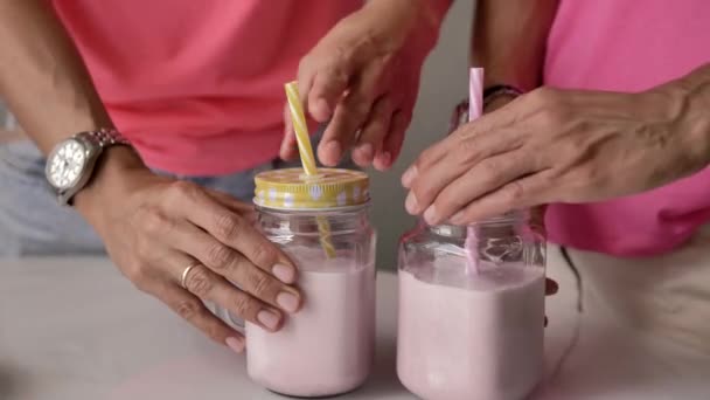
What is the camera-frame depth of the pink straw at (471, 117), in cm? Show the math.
Opposite edges: (476, 67), (470, 274)
Actual span across the view ≈ 17.0 cm
Span in the image = √((476 − 470)² + (274 − 67)²) = 207 px
Focal length ≈ 810 px
Distance from the camera = focal length × actual span / span in the image = 810 × 17.0 / 207 = 66.5 cm
